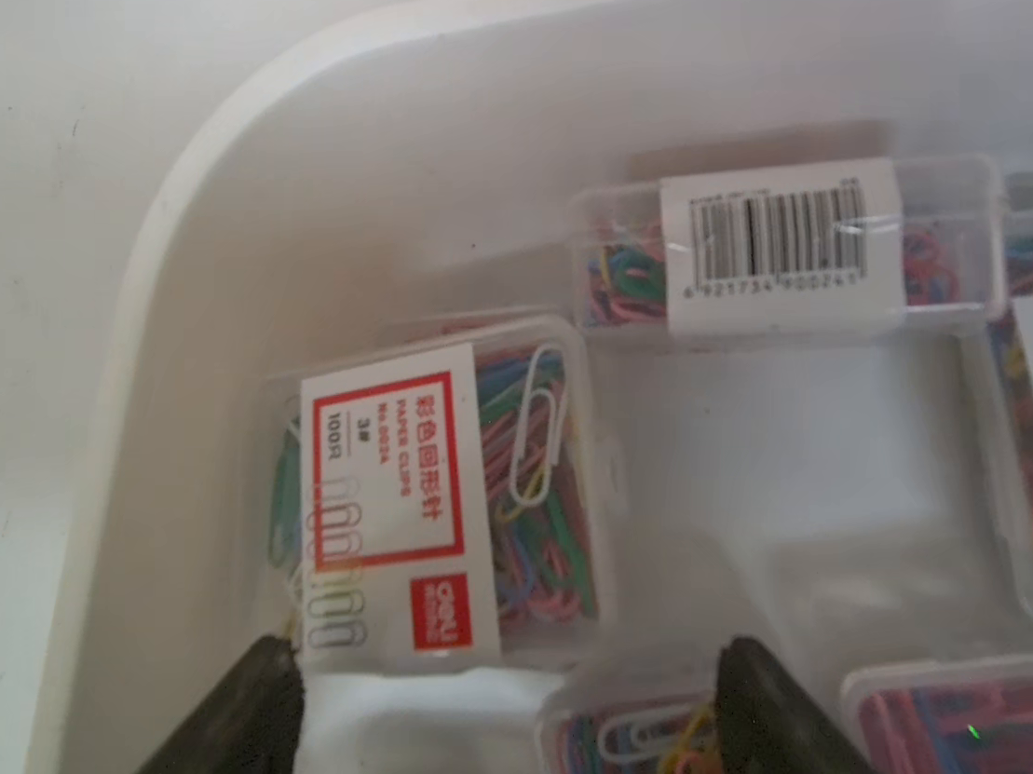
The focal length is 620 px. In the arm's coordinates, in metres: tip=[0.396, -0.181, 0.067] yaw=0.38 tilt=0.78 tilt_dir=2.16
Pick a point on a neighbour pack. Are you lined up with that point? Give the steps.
Neighbour pack: pixel (635, 751)
Spot straight below the gripper: (511, 671)
Error right in the image ≈ 0.017 m
Error up in the image ≈ -0.017 m
Image right, in the arm's axes = (cos(yaw), sin(yaw)) = (cos(0.38), sin(0.38)) = (0.929, 0.371)
Image up, in the arm's axes = (-sin(yaw), cos(yaw)) = (-0.371, 0.929)
Move = error right × image right + error up × image up = 0.017 × (0.929, 0.371) + (-0.017) × (-0.371, 0.929) = (0.022, -0.009) m
Target = tip + move = (0.396, -0.181) + (0.022, -0.009) = (0.418, -0.190) m
Length of the move = √(0.022² + (-0.009)²) = 0.024 m
Lined up (within 0.02 m)? 0.024 ≥ 0.02, so no
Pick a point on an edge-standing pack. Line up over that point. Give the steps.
Edge-standing pack: pixel (781, 248)
Spot straight below the gripper: (511, 671)
Error right in the image ≈ 0.046 m
Error up in the image ≈ 0.060 m
Image right, in the arm's axes = (cos(yaw), sin(yaw)) = (cos(0.38), sin(0.38)) = (0.929, 0.371)
Image up, in the arm's axes = (-sin(yaw), cos(yaw)) = (-0.371, 0.929)
Move = error right × image right + error up × image up = 0.046 × (0.929, 0.371) + 0.060 × (-0.371, 0.929) = (0.020, 0.073) m
Target = tip + move = (0.396, -0.181) + (0.020, 0.073) = (0.416, -0.108) m
Length of the move = √(0.020² + 0.073²) = 0.076 m
Already lined up (within 0.02 m)? 0.076 ≥ 0.02, so no
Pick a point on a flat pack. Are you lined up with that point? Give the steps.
Flat pack: pixel (439, 499)
Spot straight below the gripper: (511, 671)
Error right in the image ≈ -0.012 m
Error up in the image ≈ 0.024 m
Image right, in the arm's axes = (cos(yaw), sin(yaw)) = (cos(0.38), sin(0.38)) = (0.929, 0.371)
Image up, in the arm's axes = (-sin(yaw), cos(yaw)) = (-0.371, 0.929)
Move = error right × image right + error up × image up = -0.012 × (0.929, 0.371) + 0.024 × (-0.371, 0.929) = (-0.020, 0.018) m
Target = tip + move = (0.396, -0.181) + (-0.020, 0.018) = (0.376, -0.163) m
Length of the move = √((-0.020)² + 0.018²) = 0.027 m
Lined up (within 0.02 m)? 0.027 ≥ 0.02, so no
